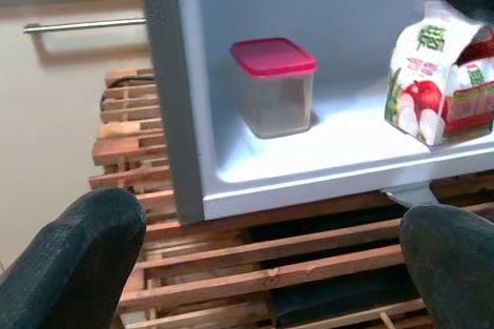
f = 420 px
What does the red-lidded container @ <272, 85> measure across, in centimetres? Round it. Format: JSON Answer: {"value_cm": 7}
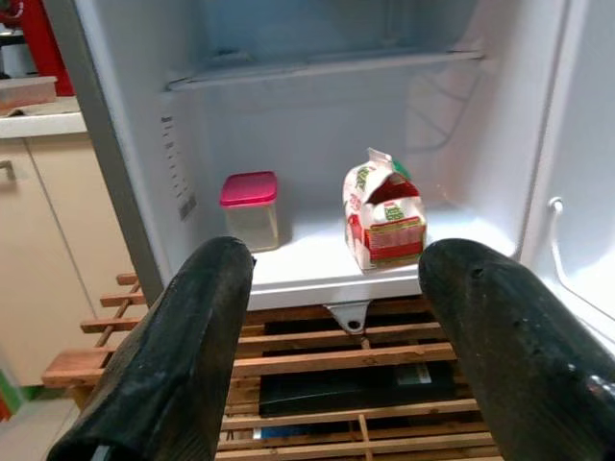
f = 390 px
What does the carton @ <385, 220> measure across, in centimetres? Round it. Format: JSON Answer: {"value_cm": 8}
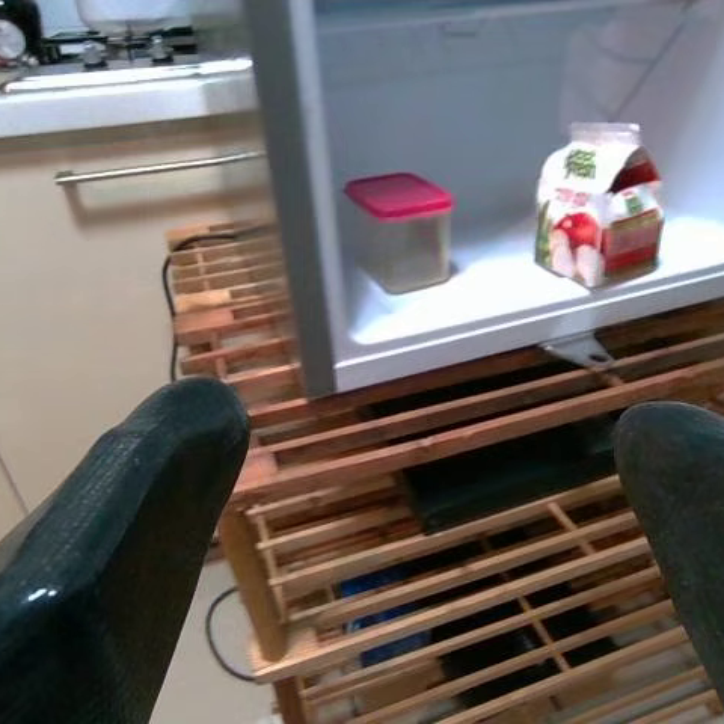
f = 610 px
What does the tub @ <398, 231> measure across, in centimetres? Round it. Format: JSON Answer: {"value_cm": 7}
